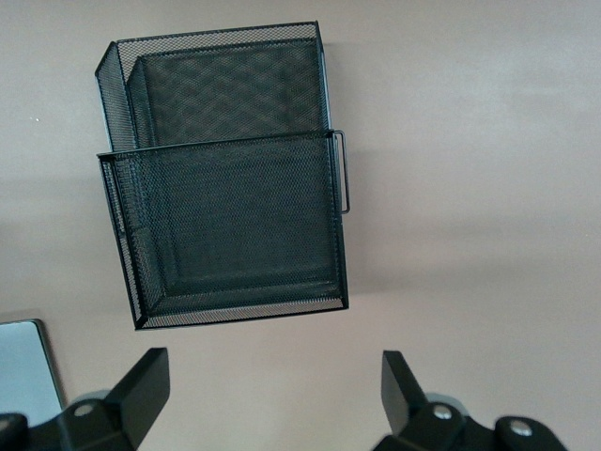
**Judging from the image, how far is the spot at [330, 300] from the spot at [367, 197], in cm? Round it. Digits only.**
18

**Which is further off, the spot at [331, 302] or the spot at [23, 225]?**
spot at [23, 225]

**depth of the spot at [229, 61]
Give it in cm. Round it. Digits only.**
50

**Could you tell me how far apart the spot at [331, 302] and the spot at [222, 334] really are, in cm? Round it. Digits only.**
24

**Figure out whether the spot at [367, 197] or the spot at [330, 300] is nearer the camera.**
spot at [330, 300]

**Of the spot at [134, 39] and the spot at [222, 334], is the latter farther from the camera? Reply YES or NO.**
YES

**Please give distance of the spot at [134, 39] from the spot at [23, 225]. Give it in cm. Round it. Digits only.**
33

